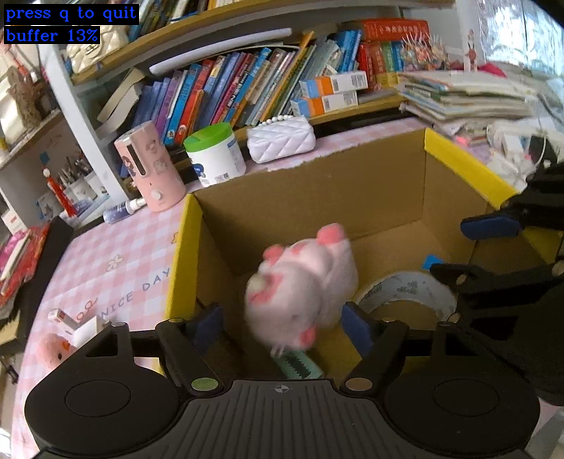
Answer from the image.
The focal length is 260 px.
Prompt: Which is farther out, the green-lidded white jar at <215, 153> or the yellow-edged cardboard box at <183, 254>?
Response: The green-lidded white jar

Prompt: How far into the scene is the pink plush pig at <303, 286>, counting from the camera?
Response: 17.5 centimetres

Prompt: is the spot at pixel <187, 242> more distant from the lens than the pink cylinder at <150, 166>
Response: No

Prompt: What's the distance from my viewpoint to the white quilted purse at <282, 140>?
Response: 45.6 centimetres

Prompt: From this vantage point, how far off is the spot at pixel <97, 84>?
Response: 41.4 centimetres

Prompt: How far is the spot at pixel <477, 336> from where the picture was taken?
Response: 7.3 centimetres

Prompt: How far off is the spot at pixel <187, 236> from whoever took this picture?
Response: 18.6 centimetres

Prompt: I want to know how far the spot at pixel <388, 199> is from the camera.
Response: 26.3 centimetres

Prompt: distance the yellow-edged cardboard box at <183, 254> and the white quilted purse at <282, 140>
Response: 35.2 centimetres

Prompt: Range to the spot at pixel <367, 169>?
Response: 23.7 centimetres

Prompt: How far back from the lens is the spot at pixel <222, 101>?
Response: 52.1 centimetres

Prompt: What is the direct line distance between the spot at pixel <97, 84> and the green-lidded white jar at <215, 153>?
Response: 38.6 centimetres

